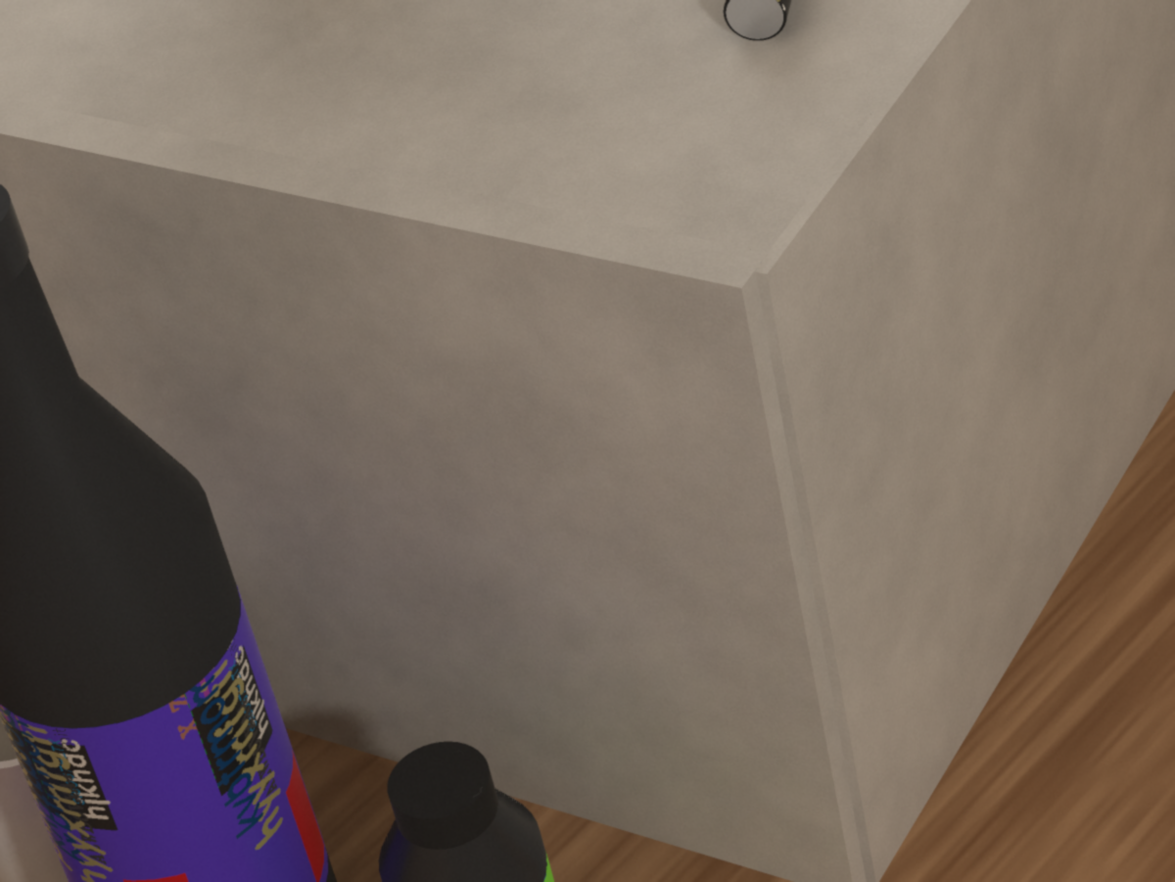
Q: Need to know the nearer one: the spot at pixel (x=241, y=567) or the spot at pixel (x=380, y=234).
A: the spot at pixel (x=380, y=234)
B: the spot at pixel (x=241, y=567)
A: A
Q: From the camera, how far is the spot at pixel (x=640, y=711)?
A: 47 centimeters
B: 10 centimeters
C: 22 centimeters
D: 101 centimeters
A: D
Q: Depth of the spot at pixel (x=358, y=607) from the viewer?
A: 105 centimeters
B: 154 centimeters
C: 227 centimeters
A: A
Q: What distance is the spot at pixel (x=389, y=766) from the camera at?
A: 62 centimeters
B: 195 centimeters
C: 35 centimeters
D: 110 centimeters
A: D
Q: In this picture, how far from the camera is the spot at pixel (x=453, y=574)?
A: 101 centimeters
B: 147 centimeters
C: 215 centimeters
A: A
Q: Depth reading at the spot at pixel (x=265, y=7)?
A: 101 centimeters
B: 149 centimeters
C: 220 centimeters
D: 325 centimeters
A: A
